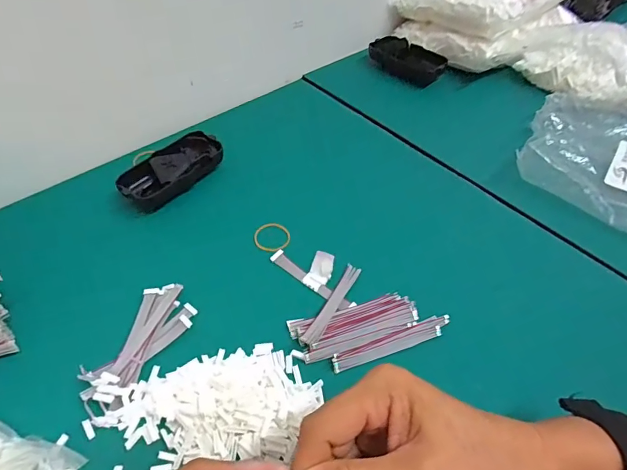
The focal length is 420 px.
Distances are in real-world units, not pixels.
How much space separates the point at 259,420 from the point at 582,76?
0.562 m

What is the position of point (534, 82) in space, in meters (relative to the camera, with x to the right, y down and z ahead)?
(0.297, -0.205, 0.570)

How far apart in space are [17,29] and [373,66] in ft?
1.382

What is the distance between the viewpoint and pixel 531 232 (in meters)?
0.420

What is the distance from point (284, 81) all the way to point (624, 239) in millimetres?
438

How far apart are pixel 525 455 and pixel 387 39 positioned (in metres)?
0.566

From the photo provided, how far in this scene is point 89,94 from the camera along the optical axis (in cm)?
46.9

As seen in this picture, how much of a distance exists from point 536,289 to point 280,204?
296 mm

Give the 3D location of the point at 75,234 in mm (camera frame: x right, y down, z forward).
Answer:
(-239, 0, 425)

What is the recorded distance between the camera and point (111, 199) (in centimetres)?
44.8

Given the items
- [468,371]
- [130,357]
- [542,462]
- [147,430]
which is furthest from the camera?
[468,371]

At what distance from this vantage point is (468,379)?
0.514 meters

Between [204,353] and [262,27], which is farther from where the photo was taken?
[262,27]

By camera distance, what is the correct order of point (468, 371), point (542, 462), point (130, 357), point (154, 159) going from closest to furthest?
point (542, 462), point (130, 357), point (154, 159), point (468, 371)

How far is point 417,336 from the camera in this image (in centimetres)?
32.4

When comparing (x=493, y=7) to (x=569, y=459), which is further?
(x=493, y=7)

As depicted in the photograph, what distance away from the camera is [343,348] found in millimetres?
318

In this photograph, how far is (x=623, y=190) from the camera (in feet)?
1.395

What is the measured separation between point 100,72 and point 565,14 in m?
0.645

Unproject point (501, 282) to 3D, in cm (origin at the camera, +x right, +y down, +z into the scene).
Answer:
(20.8, 5.2, 46.7)

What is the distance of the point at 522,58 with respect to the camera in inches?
22.89

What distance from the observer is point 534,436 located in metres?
0.207

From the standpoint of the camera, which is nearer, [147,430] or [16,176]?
[147,430]
